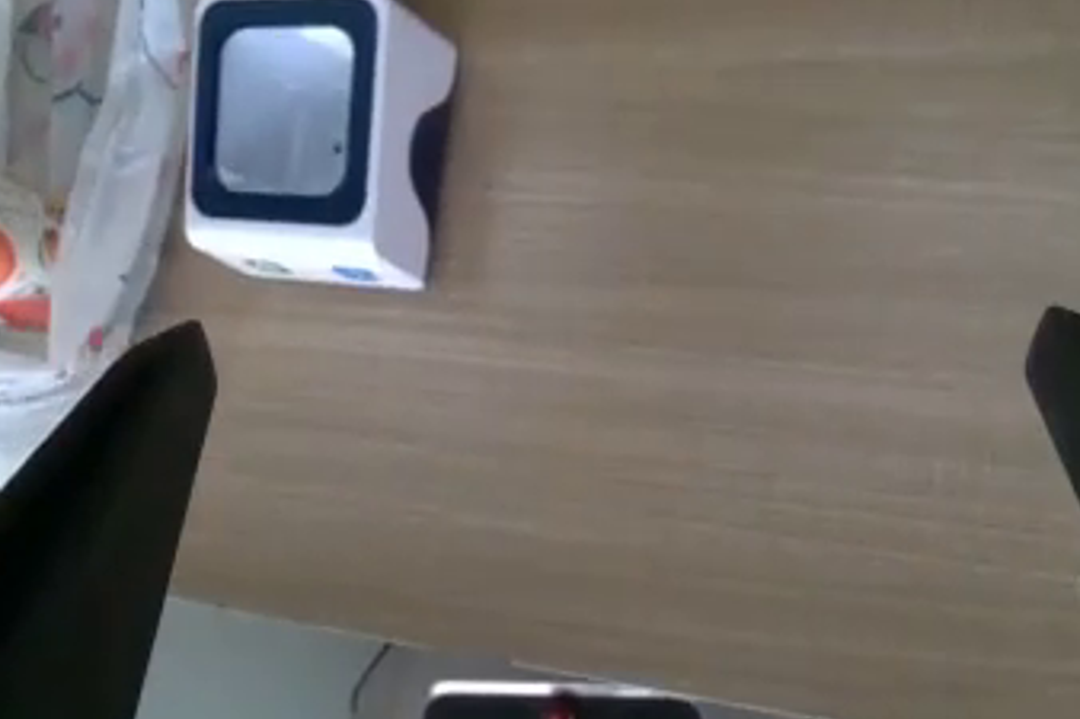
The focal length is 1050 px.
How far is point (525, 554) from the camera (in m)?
0.424
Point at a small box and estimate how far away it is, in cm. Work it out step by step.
Location: (327, 75)
Endpoints: (193, 128), (445, 142)
Size in pixels = √((445 − 193)² + (142 − 128)²) = 252 px
Actual size ≈ 10.4 cm
Depth = focal length × actual size ÷ size in pixels = 1050 × 10.4 ÷ 252 = 43.3 cm
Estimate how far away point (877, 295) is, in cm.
38.9
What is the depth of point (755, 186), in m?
0.410
